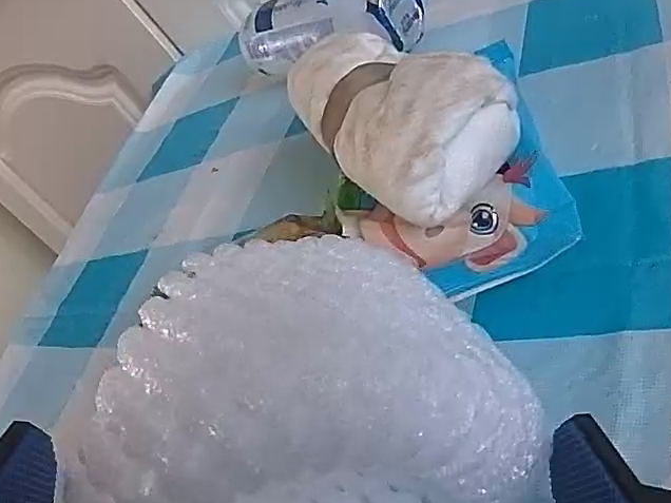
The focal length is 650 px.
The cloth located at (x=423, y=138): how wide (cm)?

~4.5 centimetres

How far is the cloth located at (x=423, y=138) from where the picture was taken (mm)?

~155 millimetres

